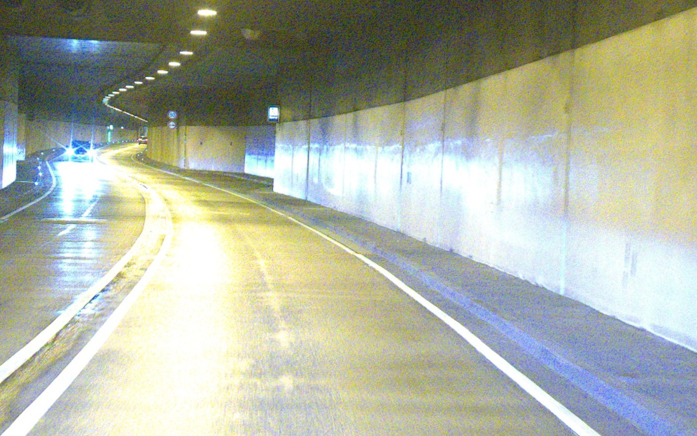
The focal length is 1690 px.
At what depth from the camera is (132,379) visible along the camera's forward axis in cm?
1160

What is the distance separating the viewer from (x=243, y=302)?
17.7 metres

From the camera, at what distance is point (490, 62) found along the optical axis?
81.6 feet

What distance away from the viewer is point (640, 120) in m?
15.3

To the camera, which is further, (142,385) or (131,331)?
(131,331)

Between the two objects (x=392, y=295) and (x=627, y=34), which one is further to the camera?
(x=392, y=295)

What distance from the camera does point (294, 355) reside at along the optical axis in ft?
42.6

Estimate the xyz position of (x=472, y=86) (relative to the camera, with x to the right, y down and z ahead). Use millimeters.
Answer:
(1963, -2056, 26614)

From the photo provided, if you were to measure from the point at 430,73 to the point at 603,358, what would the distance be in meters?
21.0

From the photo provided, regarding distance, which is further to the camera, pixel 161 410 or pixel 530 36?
pixel 530 36

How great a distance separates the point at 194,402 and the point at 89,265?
499 inches

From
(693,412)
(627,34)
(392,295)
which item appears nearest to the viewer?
(693,412)

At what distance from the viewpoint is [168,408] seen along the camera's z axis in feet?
34.2

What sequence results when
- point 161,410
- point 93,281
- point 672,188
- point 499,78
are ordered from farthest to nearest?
point 499,78, point 93,281, point 672,188, point 161,410

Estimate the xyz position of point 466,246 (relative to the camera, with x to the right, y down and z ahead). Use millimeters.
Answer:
(1805, 440, 25914)

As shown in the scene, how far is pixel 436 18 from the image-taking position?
104ft

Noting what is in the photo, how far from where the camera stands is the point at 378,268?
22936mm

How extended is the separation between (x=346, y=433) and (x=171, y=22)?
3921 centimetres

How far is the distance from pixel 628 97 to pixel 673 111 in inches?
67.3

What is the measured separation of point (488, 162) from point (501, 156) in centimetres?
90

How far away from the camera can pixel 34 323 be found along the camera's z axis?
15.4 meters

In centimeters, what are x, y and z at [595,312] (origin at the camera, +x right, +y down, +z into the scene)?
(226, 86, 1551)

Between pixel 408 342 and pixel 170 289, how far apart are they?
5658mm
